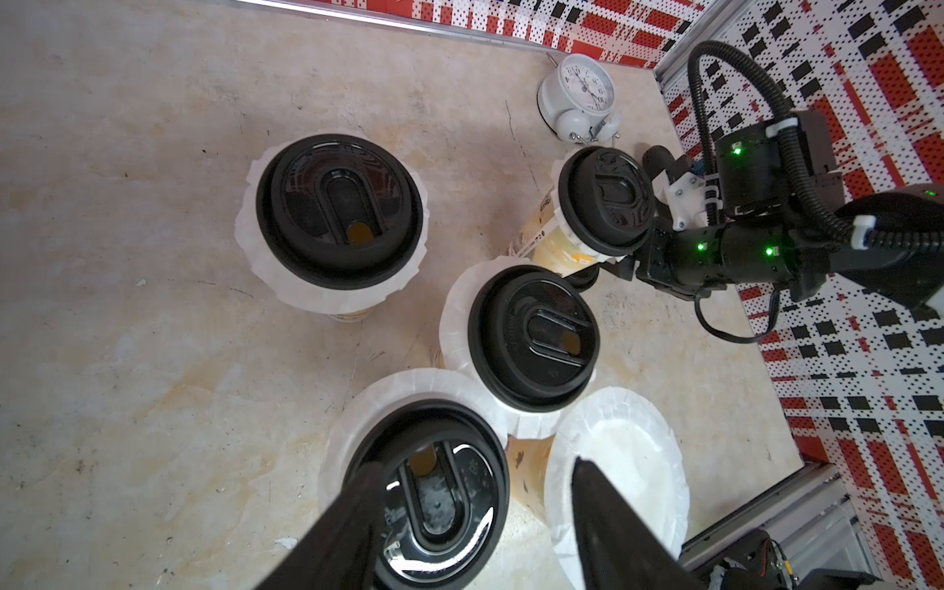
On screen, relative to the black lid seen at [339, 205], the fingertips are lower.
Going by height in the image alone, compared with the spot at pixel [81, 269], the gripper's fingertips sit lower.
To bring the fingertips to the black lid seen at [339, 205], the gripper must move 0.074 metres to the left, 0.046 metres up and 0.118 metres forward.
